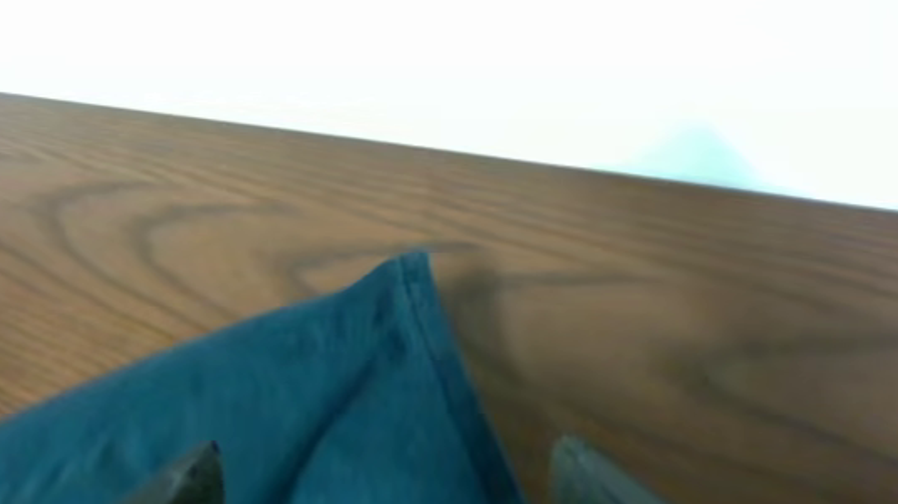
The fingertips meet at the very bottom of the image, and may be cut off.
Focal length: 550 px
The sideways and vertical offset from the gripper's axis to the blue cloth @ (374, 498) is 0.004 m left and 0.103 m down.
